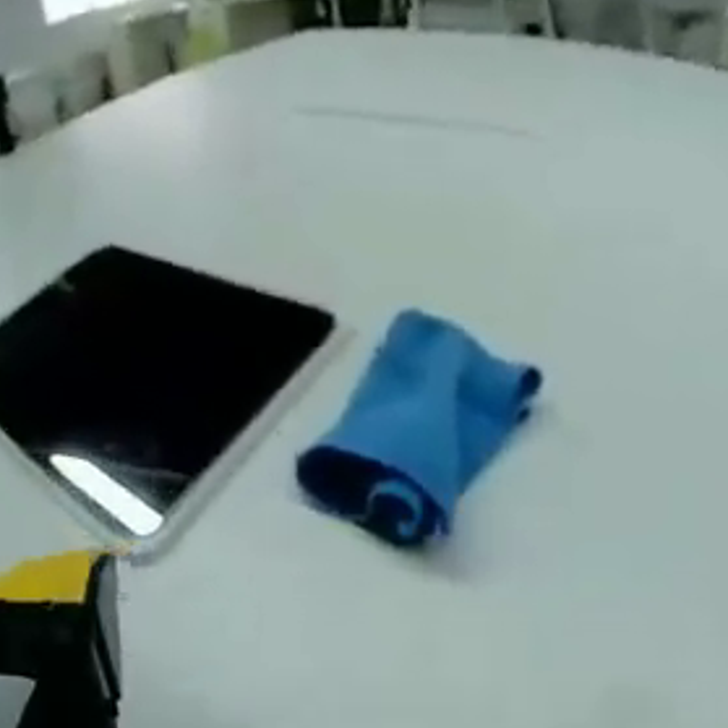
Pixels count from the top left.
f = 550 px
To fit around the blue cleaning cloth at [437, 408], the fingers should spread 5.8cm.
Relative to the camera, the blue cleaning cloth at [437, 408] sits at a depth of 20.4cm.
